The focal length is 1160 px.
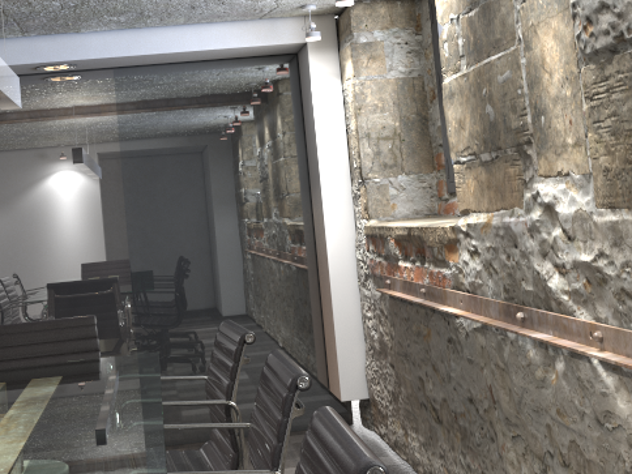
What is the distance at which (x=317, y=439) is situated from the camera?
6.22ft

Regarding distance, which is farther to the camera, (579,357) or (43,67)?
(43,67)

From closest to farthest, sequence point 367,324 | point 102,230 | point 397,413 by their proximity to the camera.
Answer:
1. point 397,413
2. point 367,324
3. point 102,230

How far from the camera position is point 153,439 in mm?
2544

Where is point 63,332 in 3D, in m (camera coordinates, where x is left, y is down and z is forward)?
(0.97, 0.37, 4.48)

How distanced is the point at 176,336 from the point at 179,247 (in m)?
0.47

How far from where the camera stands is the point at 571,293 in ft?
9.63

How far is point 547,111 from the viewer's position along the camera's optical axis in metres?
2.97

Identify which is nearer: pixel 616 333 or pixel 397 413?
pixel 616 333

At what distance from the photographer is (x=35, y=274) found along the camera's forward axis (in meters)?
6.07

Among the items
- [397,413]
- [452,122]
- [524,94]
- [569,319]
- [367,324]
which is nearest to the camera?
[569,319]

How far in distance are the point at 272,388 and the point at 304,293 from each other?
359cm

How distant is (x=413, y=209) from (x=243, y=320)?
1193 mm

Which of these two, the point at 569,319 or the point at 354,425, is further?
the point at 354,425

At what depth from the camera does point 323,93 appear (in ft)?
19.2

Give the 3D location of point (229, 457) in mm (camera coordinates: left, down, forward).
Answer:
(253, 637, 3416)

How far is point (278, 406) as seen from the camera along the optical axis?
2496mm

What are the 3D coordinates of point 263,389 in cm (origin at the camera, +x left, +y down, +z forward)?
(13, 36, 282)

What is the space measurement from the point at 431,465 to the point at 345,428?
2983 millimetres

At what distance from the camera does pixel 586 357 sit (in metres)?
2.88

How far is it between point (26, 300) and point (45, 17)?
5.30ft

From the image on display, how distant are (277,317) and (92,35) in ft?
5.83

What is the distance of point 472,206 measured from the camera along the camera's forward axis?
3762mm
